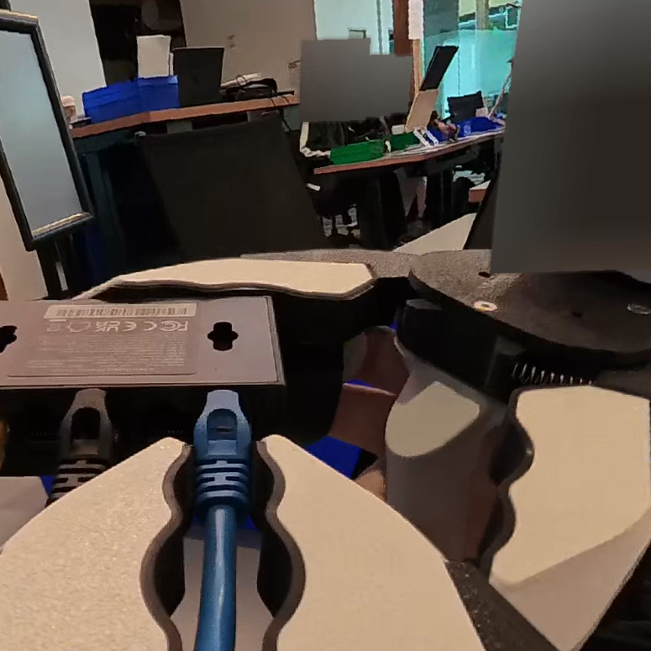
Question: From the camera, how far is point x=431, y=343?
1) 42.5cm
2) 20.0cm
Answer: 2)

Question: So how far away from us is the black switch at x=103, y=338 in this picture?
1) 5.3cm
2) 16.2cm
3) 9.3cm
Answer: 2)

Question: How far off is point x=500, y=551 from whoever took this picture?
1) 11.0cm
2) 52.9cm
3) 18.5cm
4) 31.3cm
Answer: 1)

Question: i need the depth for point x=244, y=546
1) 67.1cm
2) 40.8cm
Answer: 2)

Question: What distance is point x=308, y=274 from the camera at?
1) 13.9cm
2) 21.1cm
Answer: 2)

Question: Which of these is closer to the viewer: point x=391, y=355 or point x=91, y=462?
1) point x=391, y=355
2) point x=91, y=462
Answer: 2)

